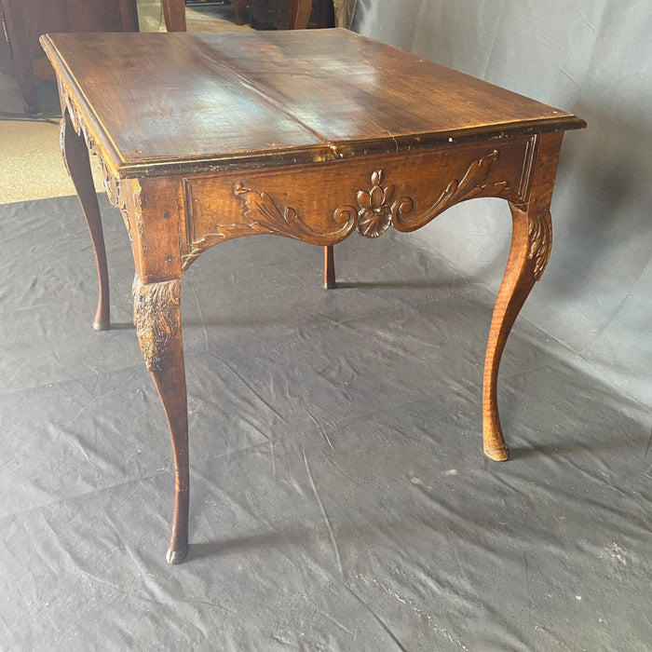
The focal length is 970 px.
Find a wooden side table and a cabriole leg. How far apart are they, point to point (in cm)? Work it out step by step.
Wooden side table: pixel (292, 167), depth ≈ 163.8 cm
Cabriole leg: pixel (169, 388), depth ≈ 174.7 cm
Offset across the image ≈ 44.3 cm
Depth offset = 174.7 - 163.8 = 10.9 cm
Straight-line distance = √(offset across the image² + depth offset²) = √(44.3² + 10.9²) = 45.6 cm
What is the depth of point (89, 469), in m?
2.07
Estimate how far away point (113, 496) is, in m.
2.01
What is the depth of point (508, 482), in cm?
210.1
